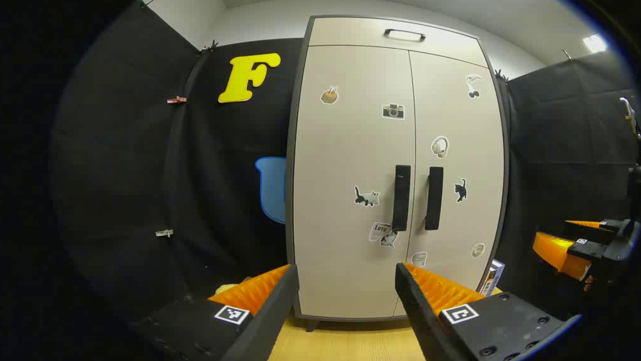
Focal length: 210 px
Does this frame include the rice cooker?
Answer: no
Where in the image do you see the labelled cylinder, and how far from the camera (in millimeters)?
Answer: not in frame
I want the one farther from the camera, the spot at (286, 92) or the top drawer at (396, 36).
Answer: the spot at (286, 92)
